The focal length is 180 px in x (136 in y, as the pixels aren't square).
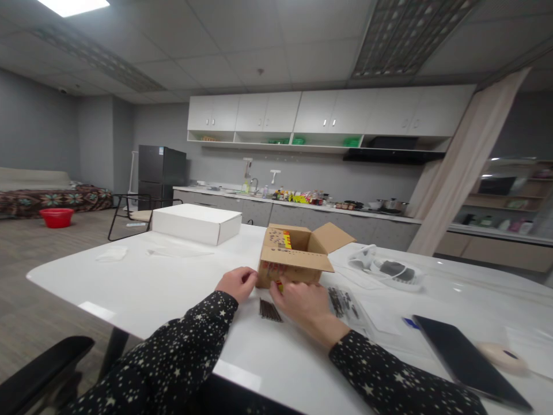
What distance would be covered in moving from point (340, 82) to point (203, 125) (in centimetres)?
185.9

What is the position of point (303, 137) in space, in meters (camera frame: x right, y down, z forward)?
(0.338, -1.259, 2.550)

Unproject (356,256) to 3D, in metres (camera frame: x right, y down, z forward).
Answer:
(0.305, 0.254, 0.756)

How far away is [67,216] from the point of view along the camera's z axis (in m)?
2.185

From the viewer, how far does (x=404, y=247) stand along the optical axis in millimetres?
2412

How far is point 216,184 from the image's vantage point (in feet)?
10.126

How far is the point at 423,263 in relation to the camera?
2.728ft

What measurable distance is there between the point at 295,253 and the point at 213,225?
0.388 meters

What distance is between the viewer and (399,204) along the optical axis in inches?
104.65

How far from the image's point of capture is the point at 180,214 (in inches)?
28.51

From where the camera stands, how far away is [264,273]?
44.7 cm

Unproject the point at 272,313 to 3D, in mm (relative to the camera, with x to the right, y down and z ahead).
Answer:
(-10, 301, 383)

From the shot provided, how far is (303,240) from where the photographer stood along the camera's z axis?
653 millimetres

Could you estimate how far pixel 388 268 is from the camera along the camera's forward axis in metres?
0.634
